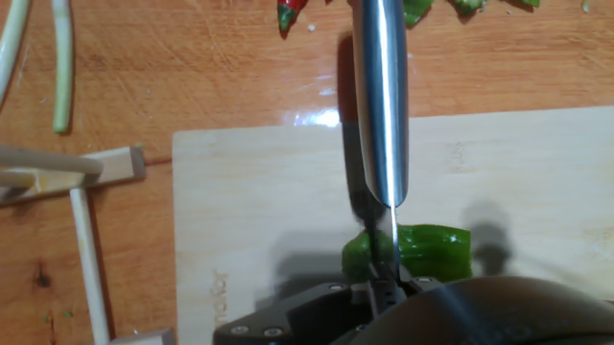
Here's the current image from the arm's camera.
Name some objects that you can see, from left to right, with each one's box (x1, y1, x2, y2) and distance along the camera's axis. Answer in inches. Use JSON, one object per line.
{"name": "green onion stalk", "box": [0, 0, 30, 104], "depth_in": 11.1}
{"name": "wooden rack", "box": [0, 145, 175, 345], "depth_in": 10.3}
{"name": "green onion stalk", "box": [52, 0, 73, 133], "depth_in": 11.0}
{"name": "wooden cutting board", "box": [173, 107, 614, 344], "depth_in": 10.5}

